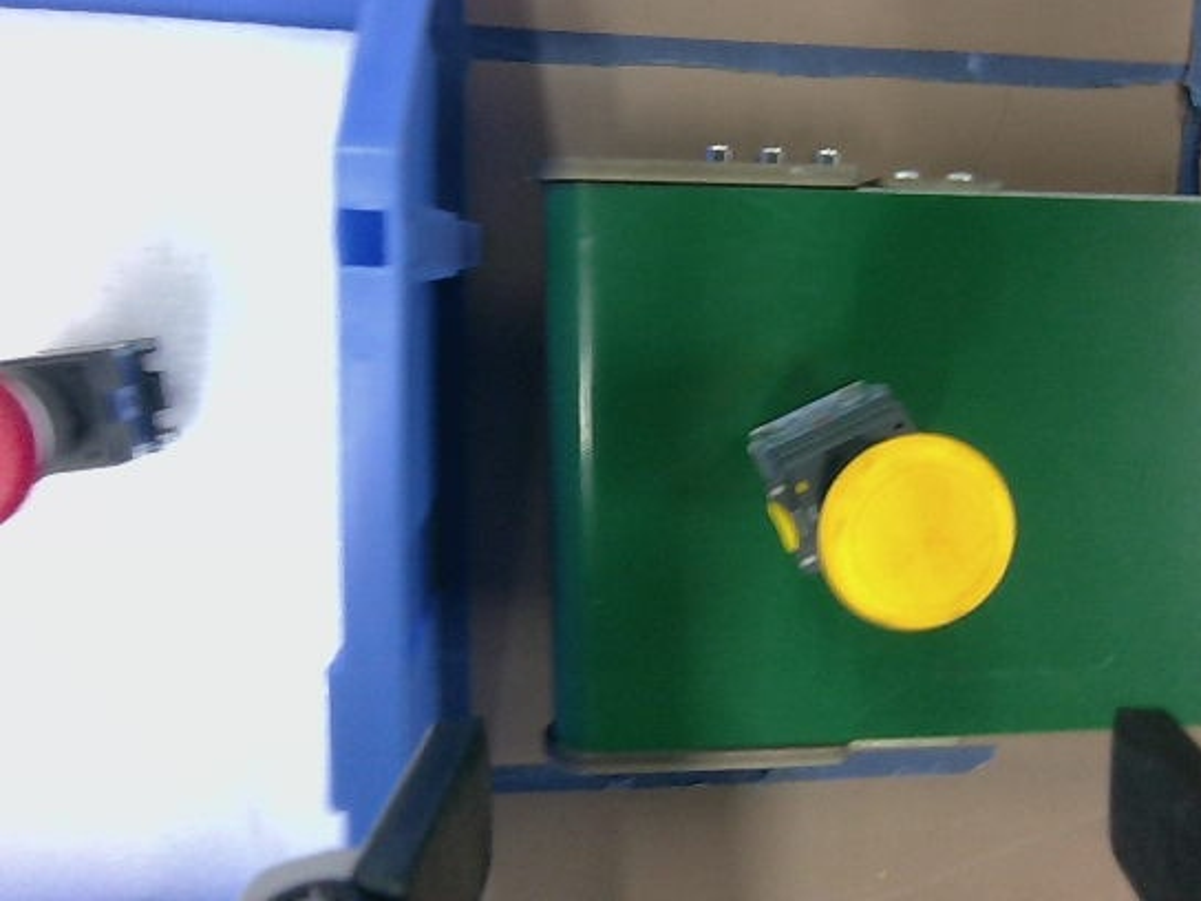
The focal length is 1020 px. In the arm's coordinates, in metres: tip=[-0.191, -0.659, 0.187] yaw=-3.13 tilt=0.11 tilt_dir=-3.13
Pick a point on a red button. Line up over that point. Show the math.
Red button: pixel (16, 431)
Where the gripper would land: (714, 551)
Offset right in the picture ≈ -0.161 m
Offset up in the picture ≈ 0.039 m
Picture right, in the arm's axes = (cos(yaw), sin(yaw)) = (cos(-3.13), sin(-3.13)) = (-1.000, -0.012)
Picture up, in the arm's axes = (-sin(yaw), cos(yaw)) = (0.012, -1.000)
Move = offset right × picture right + offset up × picture up = -0.161 × (-1.000, -0.012) + 0.039 × (0.012, -1.000) = (0.161, -0.037) m
New position = tip + move = (-0.191, -0.659) + (0.161, -0.037) = (-0.030, -0.696) m
Length of the move = √(0.161² + (-0.037)²) = 0.165 m
Already lined up (within 0.02 m)? 0.165 ≥ 0.02, so no
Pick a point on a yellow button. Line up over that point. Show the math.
Yellow button: pixel (919, 513)
Where the gripper would land: (714, 551)
Offset right in the picture ≈ 0.037 m
Offset up in the picture ≈ 0.023 m
Picture right, in the arm's axes = (cos(yaw), sin(yaw)) = (cos(-3.13), sin(-3.13)) = (-1.000, -0.012)
Picture up, in the arm's axes = (-sin(yaw), cos(yaw)) = (0.012, -1.000)
Move = offset right × picture right + offset up × picture up = 0.037 × (-1.000, -0.012) + 0.023 × (0.012, -1.000) = (-0.037, -0.023) m
New position = tip + move = (-0.191, -0.659) + (-0.037, -0.023) = (-0.228, -0.682) m
Length of the move = √((-0.037)² + (-0.023)²) = 0.044 m
Already lined up (within 0.02 m)? 0.044 ≥ 0.02, so no
